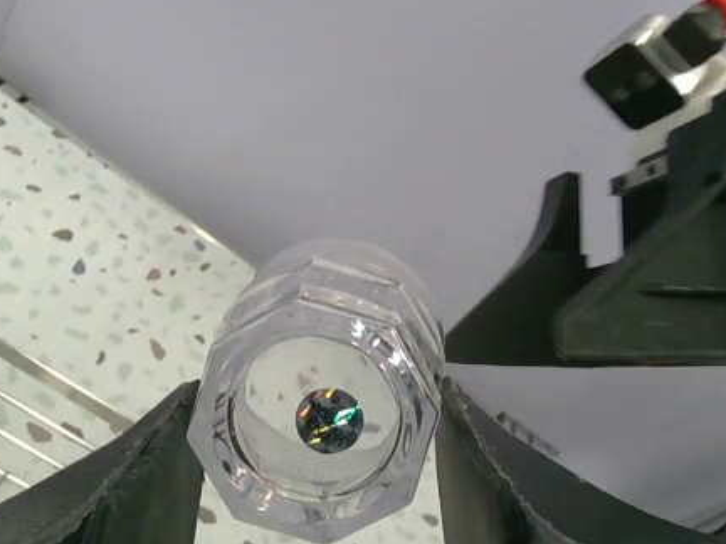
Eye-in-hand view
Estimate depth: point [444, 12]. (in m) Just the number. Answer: 0.609
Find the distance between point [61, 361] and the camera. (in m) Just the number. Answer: 0.517
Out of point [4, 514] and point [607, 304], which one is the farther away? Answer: point [607, 304]
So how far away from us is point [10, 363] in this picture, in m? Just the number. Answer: 0.490
